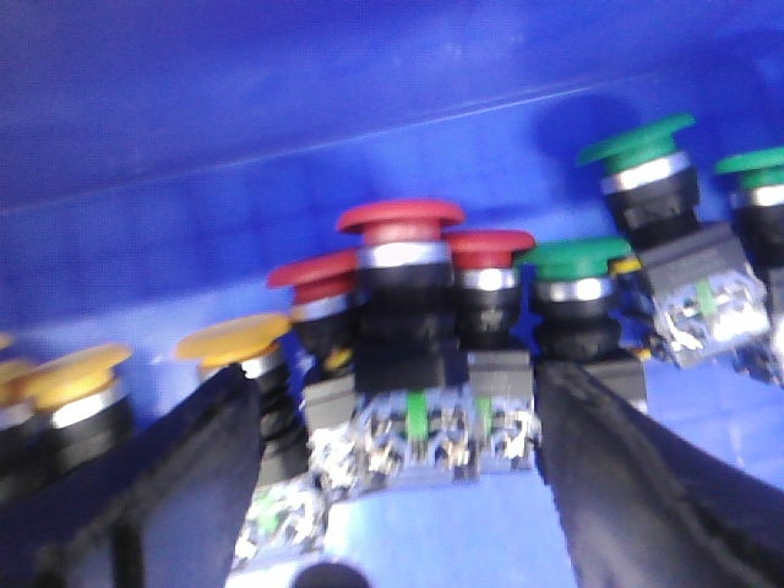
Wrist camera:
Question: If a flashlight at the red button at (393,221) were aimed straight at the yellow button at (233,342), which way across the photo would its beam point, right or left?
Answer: left

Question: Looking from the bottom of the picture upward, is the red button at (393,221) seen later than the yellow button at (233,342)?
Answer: yes

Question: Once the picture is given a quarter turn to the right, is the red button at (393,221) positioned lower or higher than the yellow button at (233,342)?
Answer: lower

